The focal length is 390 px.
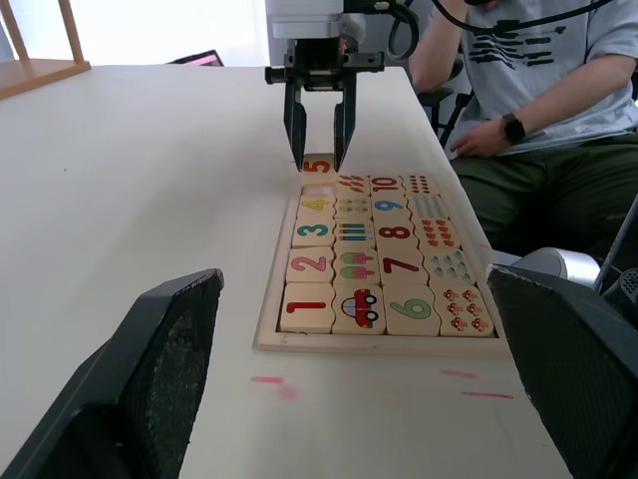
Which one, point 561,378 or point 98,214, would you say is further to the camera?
point 98,214

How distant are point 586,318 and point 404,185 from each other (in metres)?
0.27

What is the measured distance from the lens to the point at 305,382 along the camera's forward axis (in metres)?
0.18

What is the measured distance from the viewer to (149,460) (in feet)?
0.20

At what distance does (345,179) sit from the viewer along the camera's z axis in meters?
0.34

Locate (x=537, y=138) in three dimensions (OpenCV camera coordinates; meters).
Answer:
(0.515, -0.235, 0.917)

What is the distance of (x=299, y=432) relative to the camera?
16.2cm

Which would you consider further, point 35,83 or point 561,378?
point 35,83

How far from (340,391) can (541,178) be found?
878 mm

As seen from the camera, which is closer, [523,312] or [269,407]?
[523,312]

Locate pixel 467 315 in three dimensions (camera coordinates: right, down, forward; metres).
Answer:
(0.080, 0.042, 0.211)

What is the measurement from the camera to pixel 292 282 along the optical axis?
235 millimetres

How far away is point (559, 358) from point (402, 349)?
4.94 inches

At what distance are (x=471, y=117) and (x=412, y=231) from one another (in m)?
0.93

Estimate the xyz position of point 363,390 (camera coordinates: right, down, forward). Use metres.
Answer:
(0.020, 0.069, 0.178)

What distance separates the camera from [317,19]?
258 millimetres

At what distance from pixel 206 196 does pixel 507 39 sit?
0.92 meters

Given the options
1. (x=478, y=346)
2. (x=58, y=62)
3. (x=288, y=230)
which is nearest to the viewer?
(x=478, y=346)

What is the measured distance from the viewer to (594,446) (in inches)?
2.55

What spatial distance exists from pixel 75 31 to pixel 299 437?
33.08 inches

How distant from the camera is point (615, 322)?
0.218 feet

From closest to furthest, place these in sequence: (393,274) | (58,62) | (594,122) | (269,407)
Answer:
1. (269,407)
2. (393,274)
3. (58,62)
4. (594,122)

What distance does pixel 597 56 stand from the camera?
2.840ft
